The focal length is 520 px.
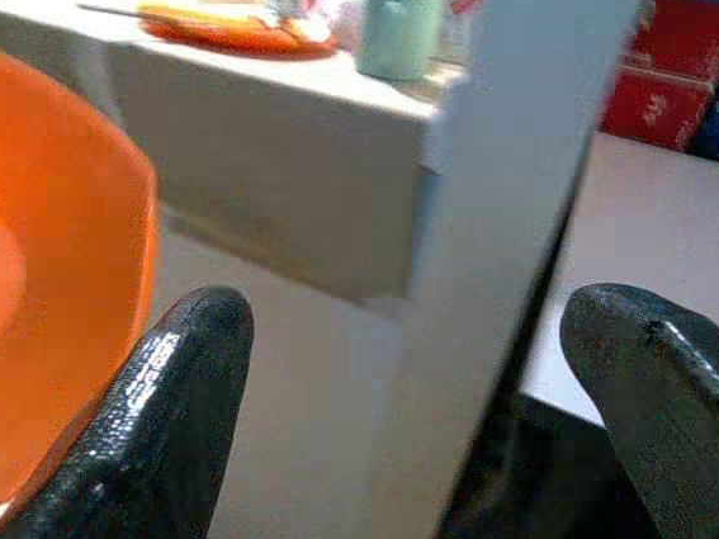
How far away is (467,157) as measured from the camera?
13.00 inches

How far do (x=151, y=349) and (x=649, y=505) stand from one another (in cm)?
7.6

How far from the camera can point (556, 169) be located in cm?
31.0

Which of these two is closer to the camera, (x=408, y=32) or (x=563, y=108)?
(x=563, y=108)

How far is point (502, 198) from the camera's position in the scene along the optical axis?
332mm

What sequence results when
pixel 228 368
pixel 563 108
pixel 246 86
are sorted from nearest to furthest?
pixel 228 368 → pixel 563 108 → pixel 246 86

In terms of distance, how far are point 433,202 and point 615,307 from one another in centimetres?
27.9

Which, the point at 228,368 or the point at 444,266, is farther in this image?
the point at 444,266

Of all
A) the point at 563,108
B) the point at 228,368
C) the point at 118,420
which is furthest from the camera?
the point at 563,108

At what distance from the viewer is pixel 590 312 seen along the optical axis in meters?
0.092

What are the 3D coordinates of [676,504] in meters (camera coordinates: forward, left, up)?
(0.071, -0.045, -0.033)

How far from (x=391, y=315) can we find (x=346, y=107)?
0.169 meters

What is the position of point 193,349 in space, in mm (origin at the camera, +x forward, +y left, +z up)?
(73, 23, -11)

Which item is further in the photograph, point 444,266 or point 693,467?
point 444,266

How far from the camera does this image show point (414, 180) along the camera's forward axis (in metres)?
0.359

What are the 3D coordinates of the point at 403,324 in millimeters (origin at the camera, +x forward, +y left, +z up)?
(426, -37, -45)

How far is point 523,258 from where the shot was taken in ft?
1.142

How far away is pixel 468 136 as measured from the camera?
0.323m

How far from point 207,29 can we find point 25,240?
0.281 metres

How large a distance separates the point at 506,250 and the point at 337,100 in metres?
0.161

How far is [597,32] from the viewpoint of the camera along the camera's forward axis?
0.266 m

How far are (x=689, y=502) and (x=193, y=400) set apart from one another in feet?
0.226

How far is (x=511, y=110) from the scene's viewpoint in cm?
30.3
